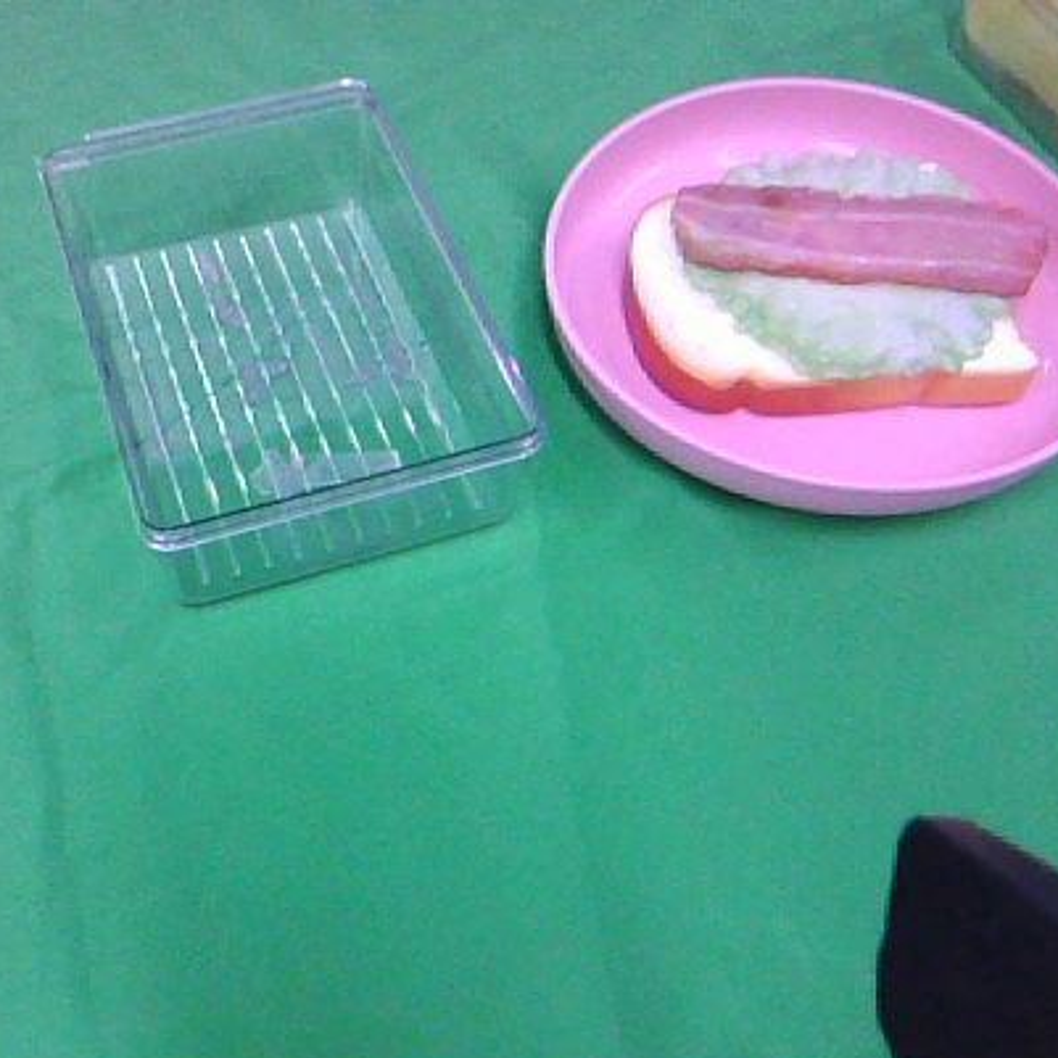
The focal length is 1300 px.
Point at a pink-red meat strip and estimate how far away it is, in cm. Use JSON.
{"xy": [930, 238], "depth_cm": 48.6}
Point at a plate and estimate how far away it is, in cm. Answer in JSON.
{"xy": [906, 460], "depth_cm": 46.2}
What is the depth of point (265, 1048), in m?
0.359
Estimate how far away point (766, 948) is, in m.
0.373
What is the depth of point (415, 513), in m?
0.436
